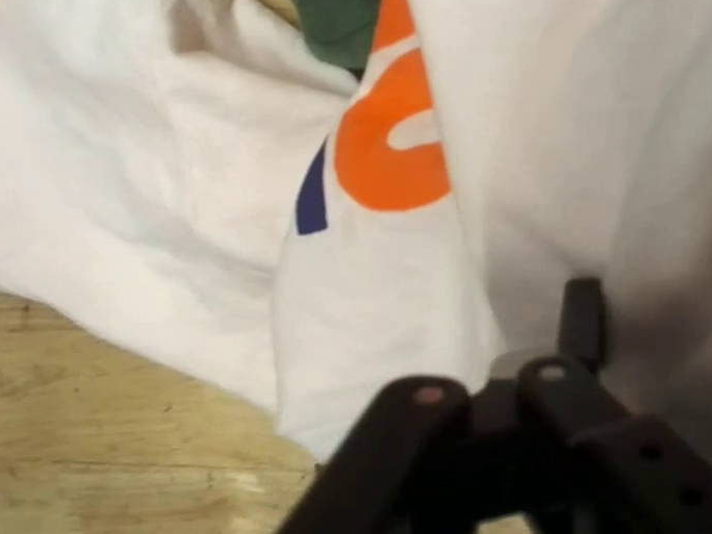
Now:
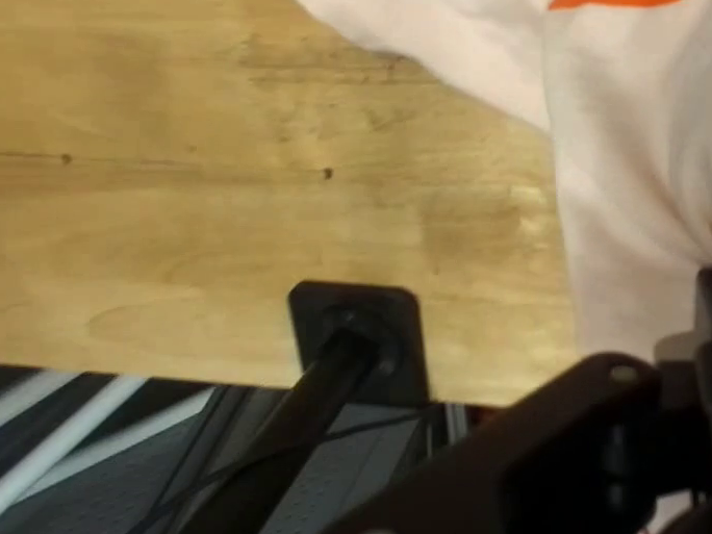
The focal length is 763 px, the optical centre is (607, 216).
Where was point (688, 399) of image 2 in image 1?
on the gripper
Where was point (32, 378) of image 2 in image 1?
out of view
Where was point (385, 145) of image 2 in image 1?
[19, 416]
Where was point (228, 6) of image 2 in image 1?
out of view
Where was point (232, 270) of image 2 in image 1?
out of view
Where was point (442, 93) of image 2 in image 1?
[105, 342]
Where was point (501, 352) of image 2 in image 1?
out of view
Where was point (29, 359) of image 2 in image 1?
out of view
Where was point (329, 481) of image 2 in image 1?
out of view
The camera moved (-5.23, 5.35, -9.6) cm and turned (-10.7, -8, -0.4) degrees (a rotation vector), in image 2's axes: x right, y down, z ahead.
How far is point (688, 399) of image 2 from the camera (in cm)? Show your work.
In image 1: it moves with the camera, so can't triangulate
Estimated depth ≈ 12.2 cm
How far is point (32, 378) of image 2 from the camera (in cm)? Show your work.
In image 1: out of view, so can't triangulate
Estimated depth ≈ 104.6 cm
